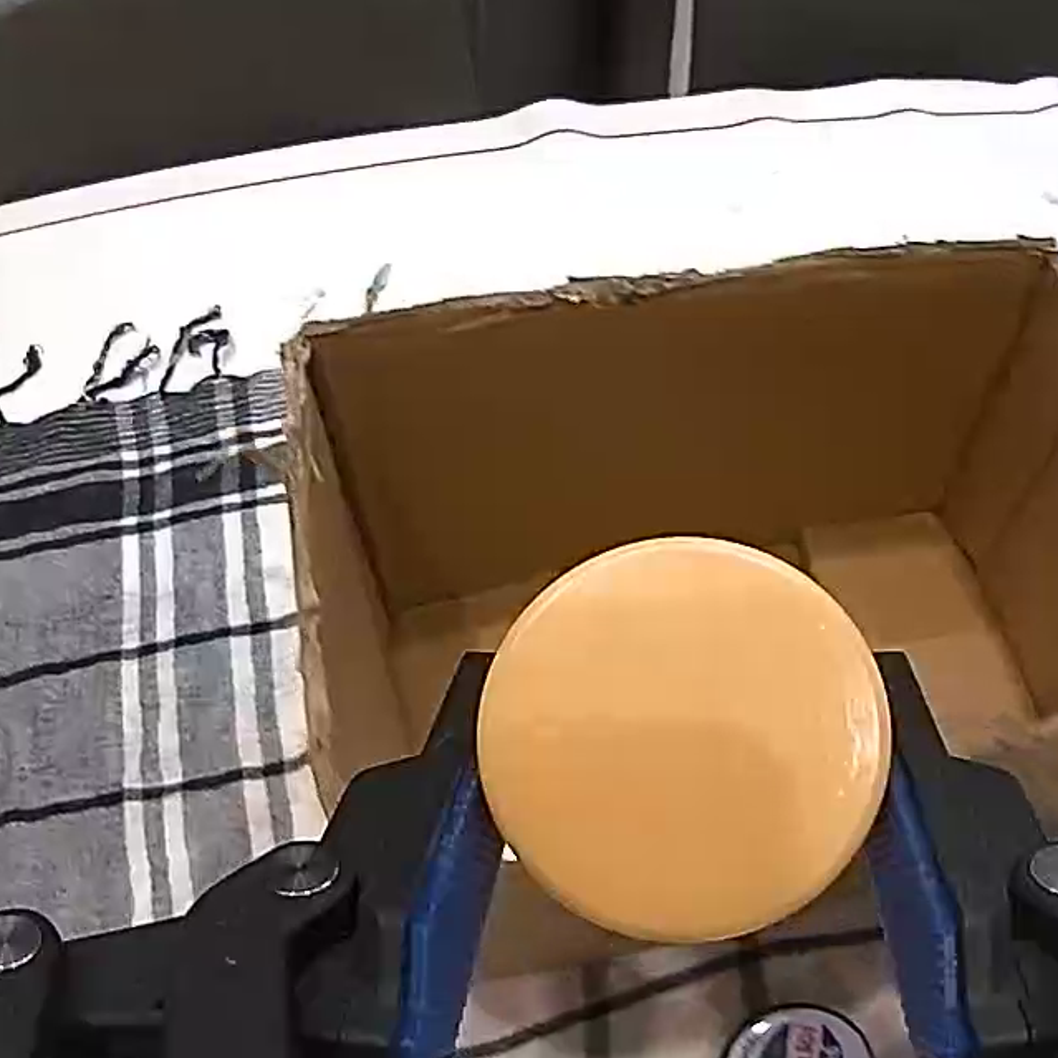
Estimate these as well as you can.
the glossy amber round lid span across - 0.04 metres.
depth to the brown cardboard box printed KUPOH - 0.36 metres.
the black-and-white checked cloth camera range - 0.32 metres.
